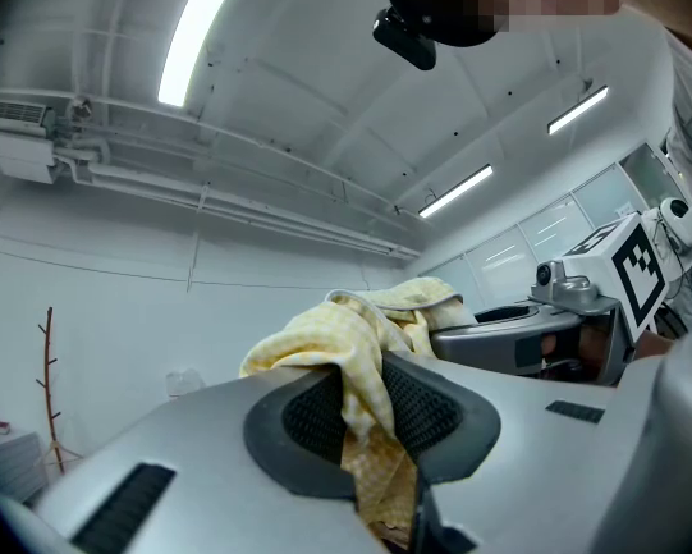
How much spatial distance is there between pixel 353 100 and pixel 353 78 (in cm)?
26.0

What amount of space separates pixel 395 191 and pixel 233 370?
3.401m

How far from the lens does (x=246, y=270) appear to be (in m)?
2.010

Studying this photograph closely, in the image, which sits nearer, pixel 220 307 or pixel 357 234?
pixel 220 307

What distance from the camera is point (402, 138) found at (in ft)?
7.505

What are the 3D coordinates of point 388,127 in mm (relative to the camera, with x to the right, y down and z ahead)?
(538, -1991, 2099)

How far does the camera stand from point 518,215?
2.436 m

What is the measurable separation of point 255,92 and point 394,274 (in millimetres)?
3644

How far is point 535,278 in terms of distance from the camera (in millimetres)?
2251

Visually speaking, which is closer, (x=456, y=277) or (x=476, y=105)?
(x=476, y=105)

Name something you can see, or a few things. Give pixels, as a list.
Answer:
- cloth (353, 381)

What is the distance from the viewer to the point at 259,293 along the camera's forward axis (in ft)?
6.600

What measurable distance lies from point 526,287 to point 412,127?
3010 mm

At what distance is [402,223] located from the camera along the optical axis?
3913 mm

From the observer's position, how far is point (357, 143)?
2314 mm

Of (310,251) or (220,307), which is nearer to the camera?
(220,307)

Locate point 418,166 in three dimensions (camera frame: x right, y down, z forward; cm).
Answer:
(119.2, -181.5, 275.4)

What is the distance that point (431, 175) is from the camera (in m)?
2.617
